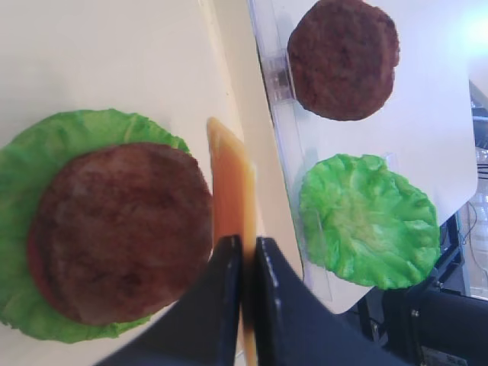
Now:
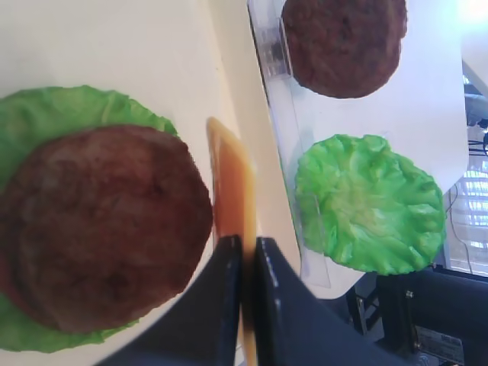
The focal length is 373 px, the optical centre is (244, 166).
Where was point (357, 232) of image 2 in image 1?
[358, 247]
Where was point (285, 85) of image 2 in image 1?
[290, 109]
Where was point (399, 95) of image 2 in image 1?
[402, 118]
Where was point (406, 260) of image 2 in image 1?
[404, 274]
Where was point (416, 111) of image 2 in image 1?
[421, 134]
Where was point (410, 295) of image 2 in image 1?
[416, 314]
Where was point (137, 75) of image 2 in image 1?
[156, 99]
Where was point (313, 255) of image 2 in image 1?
[316, 269]
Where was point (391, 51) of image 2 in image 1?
[385, 78]
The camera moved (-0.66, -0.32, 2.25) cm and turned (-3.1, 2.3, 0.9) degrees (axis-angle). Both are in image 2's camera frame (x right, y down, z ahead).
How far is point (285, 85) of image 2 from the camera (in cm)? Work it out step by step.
Same point in image 1: (290, 109)
Lens distortion: small
With the camera's turn undone = (290, 109) rotated by (3.1, -2.3, -0.9) degrees = (274, 88)
Parallax in x = 274 - 285 = -11 px
Pixels from centre = 274 - 244 = 30 px
Depth = (focal length * move right - pixels from centre * move ahead) / parallax = (373 * (-0.66) - 30 * 2.25) / (-11) = (-246.18 - 67.5) / (-11) = -313.68 / (-11) = 28.5 cm
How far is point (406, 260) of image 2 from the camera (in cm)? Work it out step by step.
Same point in image 1: (404, 274)
Lens distortion: small
With the camera's turn undone = (404, 274) rotated by (3.1, -2.3, -0.9) degrees = (386, 249)
Parallax in x = 386 - 406 = -20 px
Pixels from centre = 386 - 244 = 142 px
Depth = (focal length * move right - pixels from centre * move ahead) / parallax = (373 * (-0.66) - 142 * 2.25) / (-20) = (-246.18 - 319.5) / (-20) = -565.68 / (-20) = 28.3 cm
